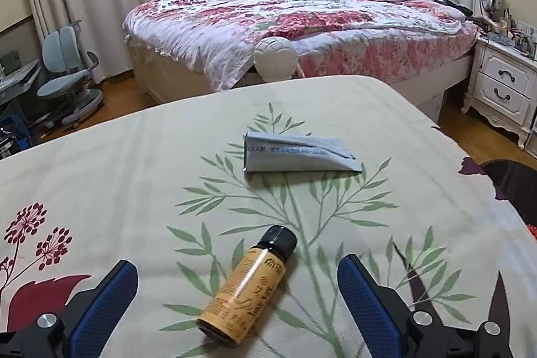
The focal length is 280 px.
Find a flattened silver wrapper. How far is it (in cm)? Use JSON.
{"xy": [299, 158], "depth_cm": 20.4}
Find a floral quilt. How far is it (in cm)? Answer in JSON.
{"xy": [292, 21], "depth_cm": 63.3}
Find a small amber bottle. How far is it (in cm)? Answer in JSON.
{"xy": [250, 287], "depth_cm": 12.7}
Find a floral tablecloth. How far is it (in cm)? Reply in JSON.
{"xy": [123, 180], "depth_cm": 24.2}
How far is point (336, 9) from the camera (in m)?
0.846
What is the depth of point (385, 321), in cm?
6.9
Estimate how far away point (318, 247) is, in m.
0.162
